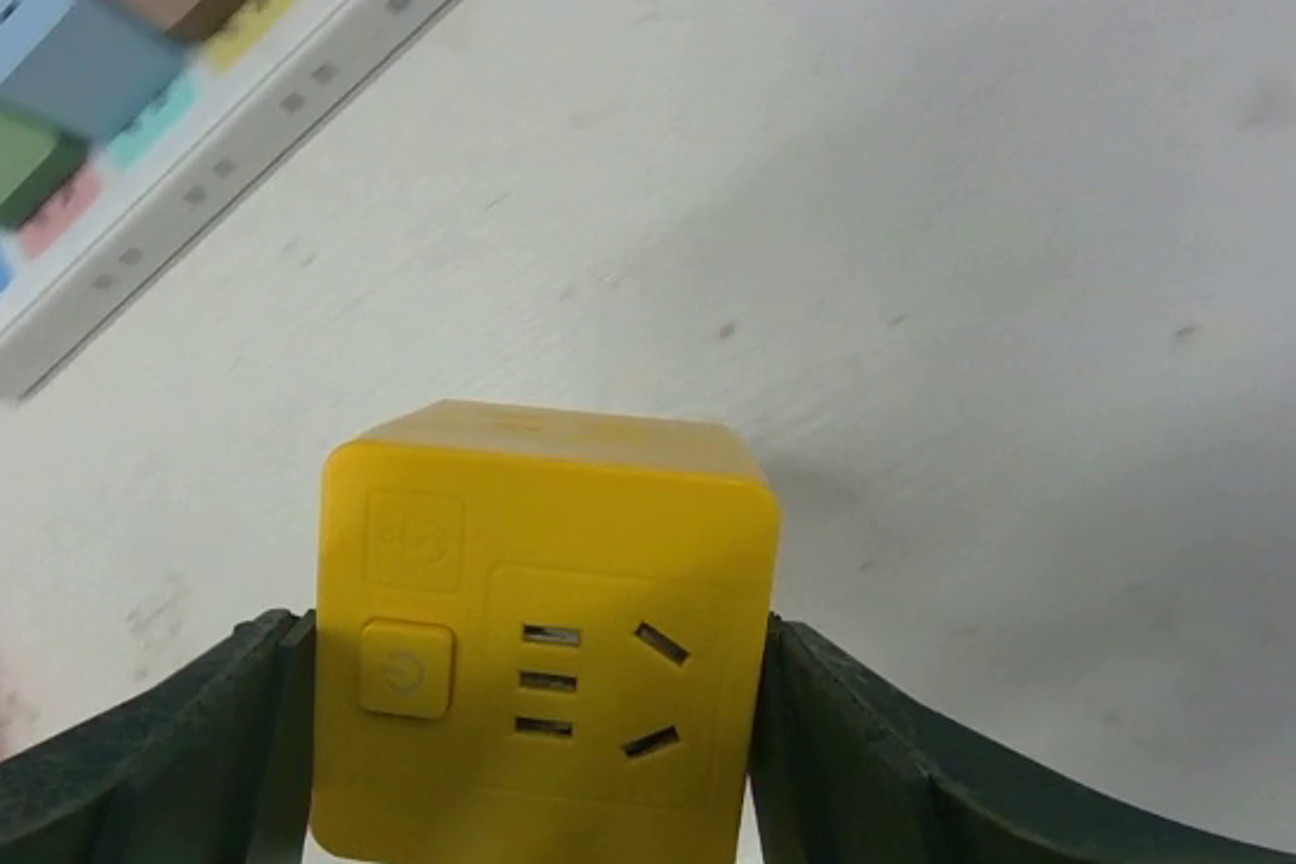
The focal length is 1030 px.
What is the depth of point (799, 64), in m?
0.266
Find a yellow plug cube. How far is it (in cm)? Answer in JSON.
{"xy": [548, 539], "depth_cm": 12.8}
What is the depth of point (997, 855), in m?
0.066
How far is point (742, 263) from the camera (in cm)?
27.1
